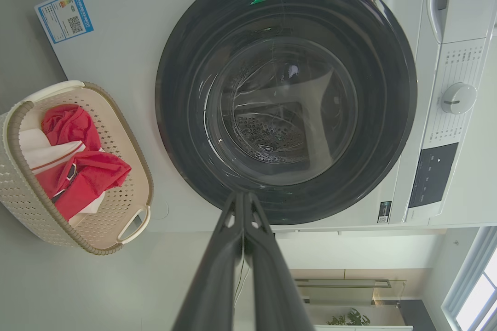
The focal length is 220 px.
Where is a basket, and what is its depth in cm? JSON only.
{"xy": [93, 235], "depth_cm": 44.0}
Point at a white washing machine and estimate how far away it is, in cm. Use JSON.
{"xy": [286, 99], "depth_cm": 44.9}
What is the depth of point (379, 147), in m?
0.40
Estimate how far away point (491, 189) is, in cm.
47.8
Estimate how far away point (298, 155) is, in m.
0.50
